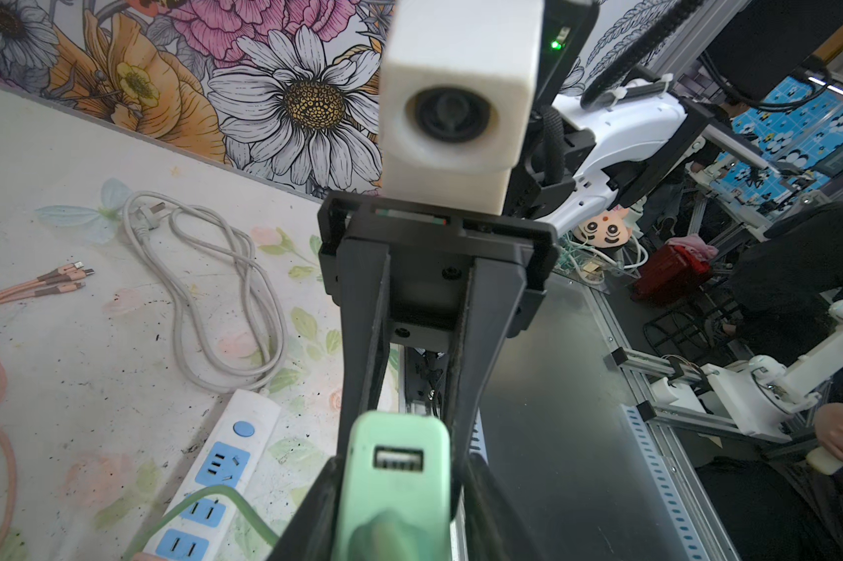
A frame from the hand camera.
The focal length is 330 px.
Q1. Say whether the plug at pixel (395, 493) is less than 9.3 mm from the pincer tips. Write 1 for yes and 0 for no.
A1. 0

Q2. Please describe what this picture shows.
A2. A dark robotic gripper holds a pale green object with a USB port above a floral-patterned work surface with a power strip and cables, while other robotic equipment is visible in the background.

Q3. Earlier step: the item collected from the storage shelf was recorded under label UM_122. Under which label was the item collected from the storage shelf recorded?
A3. UM_122

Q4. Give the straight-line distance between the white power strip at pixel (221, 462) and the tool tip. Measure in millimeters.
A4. It's 289 mm.

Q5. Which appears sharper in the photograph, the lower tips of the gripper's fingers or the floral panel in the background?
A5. The floral panel

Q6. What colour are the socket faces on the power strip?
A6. Blue

